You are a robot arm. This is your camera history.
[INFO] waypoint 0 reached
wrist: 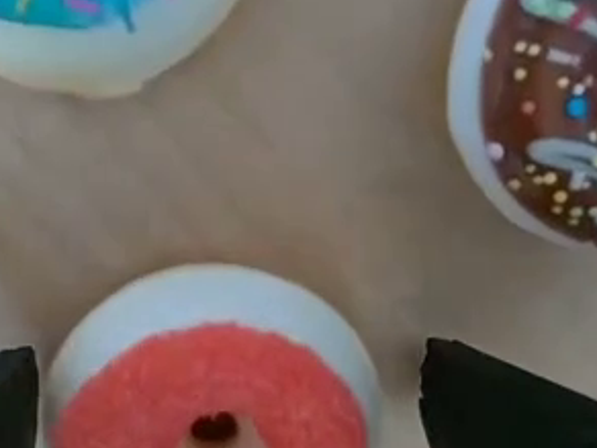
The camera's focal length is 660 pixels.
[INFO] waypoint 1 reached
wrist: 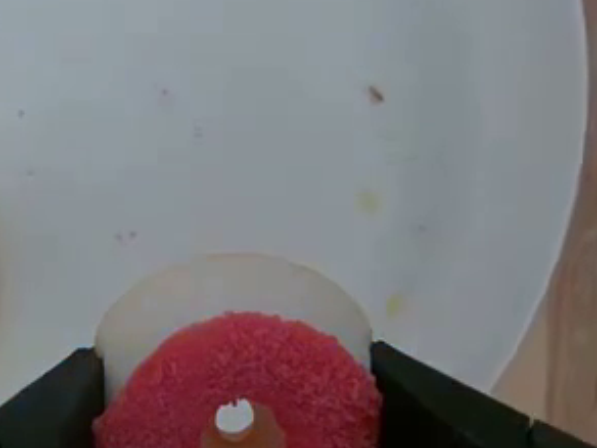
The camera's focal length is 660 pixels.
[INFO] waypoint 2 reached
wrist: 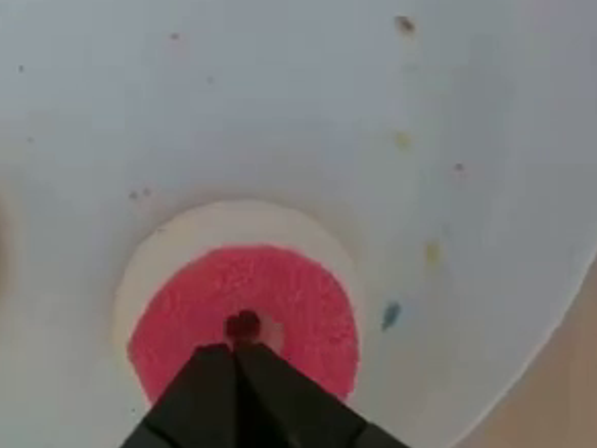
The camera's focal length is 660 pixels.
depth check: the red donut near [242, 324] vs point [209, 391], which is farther I think the red donut near [242, 324].
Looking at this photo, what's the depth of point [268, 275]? That's 11.6 cm.
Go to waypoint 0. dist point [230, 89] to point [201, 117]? They're about 0.6 cm apart.
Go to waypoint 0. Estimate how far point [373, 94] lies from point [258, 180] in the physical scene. It's about 2.1 cm.
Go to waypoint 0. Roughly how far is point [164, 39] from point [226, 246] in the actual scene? Straight line: 3.6 cm.
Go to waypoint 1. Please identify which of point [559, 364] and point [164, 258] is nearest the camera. Going with point [164, 258].
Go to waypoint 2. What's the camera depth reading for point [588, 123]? Close to 12.5 cm.
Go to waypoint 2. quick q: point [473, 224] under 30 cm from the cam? yes
